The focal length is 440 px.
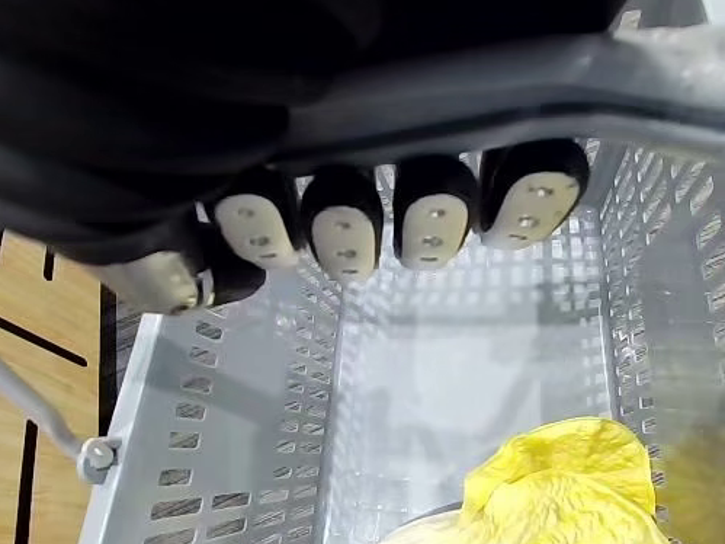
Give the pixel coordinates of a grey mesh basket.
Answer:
[225,502]

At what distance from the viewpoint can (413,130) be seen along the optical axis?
0.072 metres

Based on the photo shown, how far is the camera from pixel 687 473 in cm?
18.8

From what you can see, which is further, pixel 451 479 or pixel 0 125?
pixel 451 479

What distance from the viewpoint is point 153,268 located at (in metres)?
0.079

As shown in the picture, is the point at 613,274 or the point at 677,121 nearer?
the point at 677,121

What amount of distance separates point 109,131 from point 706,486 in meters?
0.228

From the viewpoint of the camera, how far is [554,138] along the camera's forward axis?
0.234 feet

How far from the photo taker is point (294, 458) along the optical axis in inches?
11.46

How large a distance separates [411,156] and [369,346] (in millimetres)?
295

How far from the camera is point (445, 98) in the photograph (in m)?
0.068

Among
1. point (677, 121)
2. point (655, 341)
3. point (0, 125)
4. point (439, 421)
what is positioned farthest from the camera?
point (439, 421)

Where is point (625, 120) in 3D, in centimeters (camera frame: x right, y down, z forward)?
(4.0, -2.3, 6.9)

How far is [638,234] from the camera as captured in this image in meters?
0.257

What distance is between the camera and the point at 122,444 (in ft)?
0.601

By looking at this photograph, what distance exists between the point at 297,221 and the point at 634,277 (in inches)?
9.42

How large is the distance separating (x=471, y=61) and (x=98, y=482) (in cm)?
21.4

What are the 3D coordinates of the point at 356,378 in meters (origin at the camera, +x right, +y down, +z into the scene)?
(-0.005, 0.085, 0.348)
